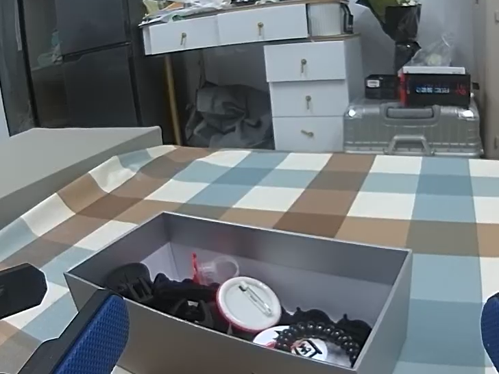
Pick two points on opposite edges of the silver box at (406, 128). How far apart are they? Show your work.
Actual span ≈ 47.0 cm
Endpoints: (343, 128), (480, 128)
Span in pixels = 480 - 343 = 137 px
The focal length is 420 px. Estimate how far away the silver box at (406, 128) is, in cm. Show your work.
Depth = focal length × actual span / span in pixels = 420 × 47.0 / 137 = 144.1 cm
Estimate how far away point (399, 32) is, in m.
1.765
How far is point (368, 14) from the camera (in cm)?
191.7
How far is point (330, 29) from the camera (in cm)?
164.9
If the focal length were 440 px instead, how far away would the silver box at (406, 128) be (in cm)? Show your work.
Depth = focal length × actual span / span in pixels = 440 × 47.0 / 137 = 150.9 cm
